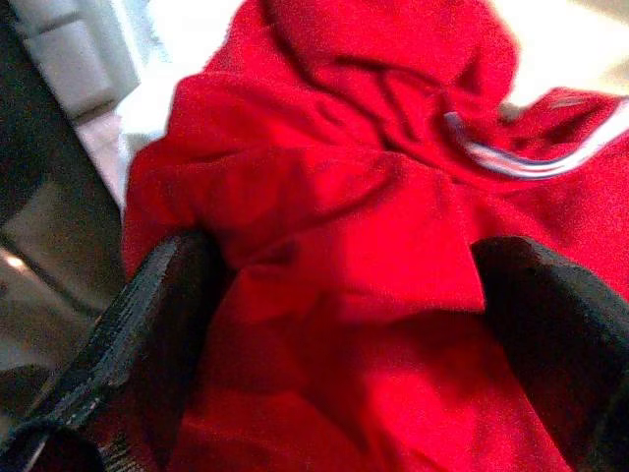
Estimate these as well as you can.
distance from pixel (379,194) to pixel (196,191)?
A) 11.5cm
B) 6.8cm
C) 4.1cm
C
in the picture how much farther away pixel (261,108) is than pixel (399,252)
A) 2.3cm
B) 1.1cm
A
What's the length of the vector from pixel (261,108) to pixel (399,252)?
A) 18.5cm
B) 9.7cm
C) 5.1cm
C
Estimate the camera's range to pixel (402,361).
A) 5.6cm
B) 8.0cm
C) 3.9cm
D) 2.8cm
B
how far pixel (402,361) from pixel (290,255)
A) 3.2cm
B) 6.3cm
C) 1.6cm
A
If I'm looking through this camera, how far away is pixel (486,419)?
A) 8.4cm
B) 11.9cm
A
What depth does the camera see pixel (379,194) at?
A) 8.0cm
B) 13.3cm
A
